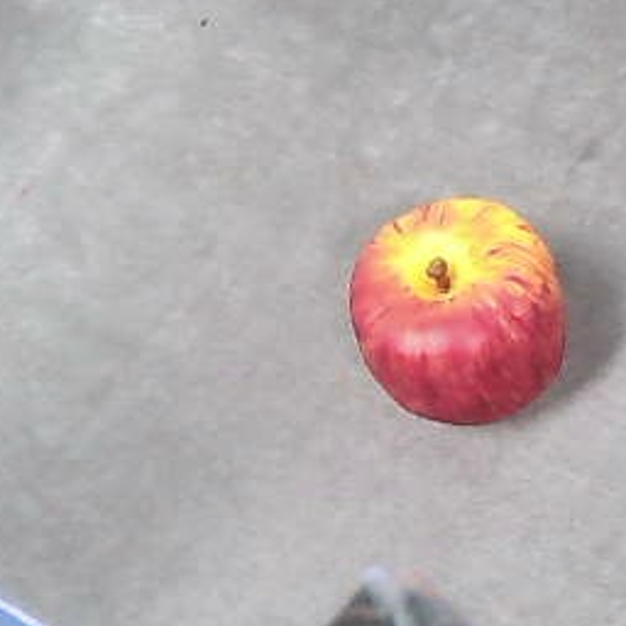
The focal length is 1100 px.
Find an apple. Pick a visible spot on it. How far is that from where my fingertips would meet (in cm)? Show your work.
Where the fingertips would meet: pixel (392, 610), depth ≈ 13.4 cm
Apple: pixel (460, 311), depth ≈ 33.7 cm
Ahead = object depth − fingertip depth = 33.7 − 13.4 = 20.3 cm
Right of the fingertips ≈ 2.1 cm
Down from the fingertips ≈ -5.2 cm
Distance = √(ahead² + right² + down²) = √(20.3² + 2.1² + (-5.2)²) = 21.1 cm
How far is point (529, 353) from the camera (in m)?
0.343
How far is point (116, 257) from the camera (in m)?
0.454
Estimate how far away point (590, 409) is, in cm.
38.4
